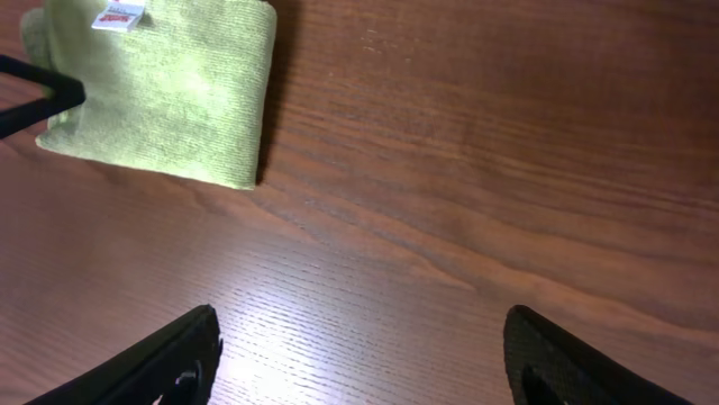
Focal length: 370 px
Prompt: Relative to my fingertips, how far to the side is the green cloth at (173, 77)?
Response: 0.122 meters left

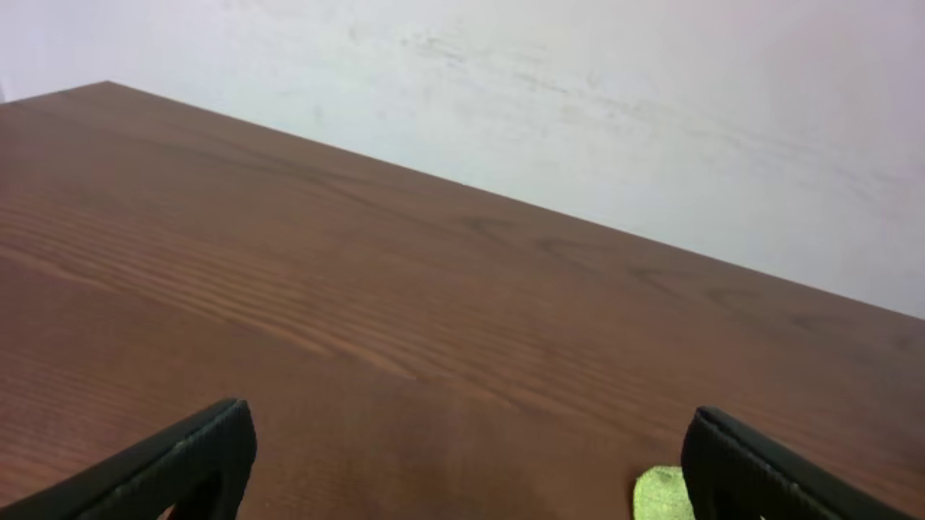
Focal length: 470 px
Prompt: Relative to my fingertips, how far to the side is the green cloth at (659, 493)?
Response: 0.122 meters right

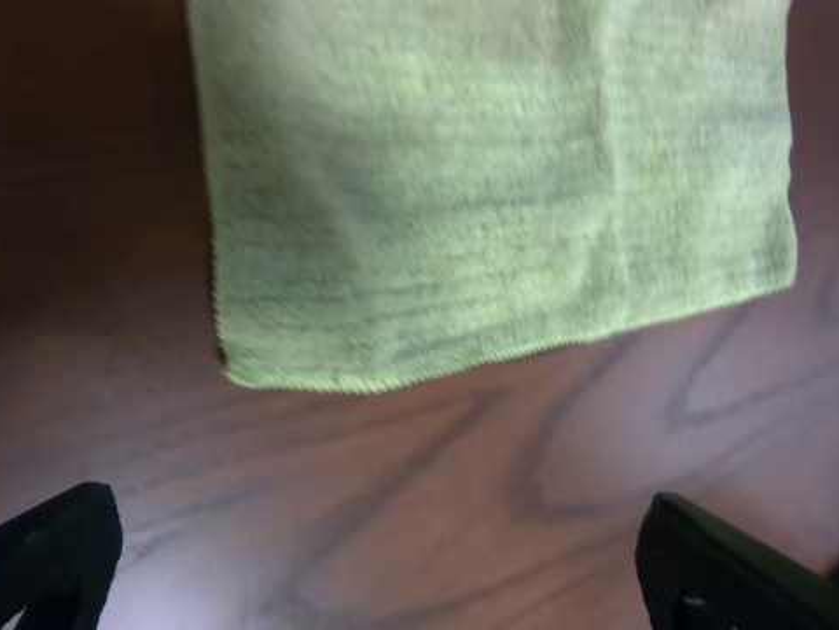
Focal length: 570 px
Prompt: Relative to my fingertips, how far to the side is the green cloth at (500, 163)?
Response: 0.044 meters right

